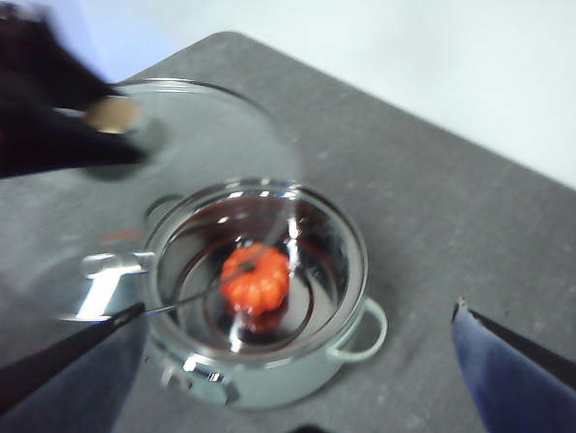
Input: What lateral offset do the fingertips have to make up to be aligned with the pot at pixel (276, 372) (meters)? Answer in a sentence.
Output: Taken left-right from the claw, the pot at pixel (276, 372) is located 0.023 m left.
Input: Estimate how much forward motion is left before the fingertips draw even with the pot at pixel (276, 372). I need it in meters. Answer in a sentence.
Output: The gripper's remaining advance to be level with the pot at pixel (276, 372) is 0.209 m.
Input: Is the target, the orange pumpkin at pixel (256, 279), left or right of where the fingers are? Answer in a sentence.
Output: Horizontally, the orange pumpkin at pixel (256, 279) is offset from the gripper to the left.
Input: My camera shows the pot at pixel (276, 372); should I move up or down in this frame to point straight at it? Answer in a sentence.
Output: To aim directly at the pot at pixel (276, 372), the end effector must shift, in its own camera frame, down.
Input: Give me the depth of the orange pumpkin at pixel (256, 279). I need it in meters. Answer in a sentence.
Output: From where the picture was taken, the orange pumpkin at pixel (256, 279) is about 0.465 m away.
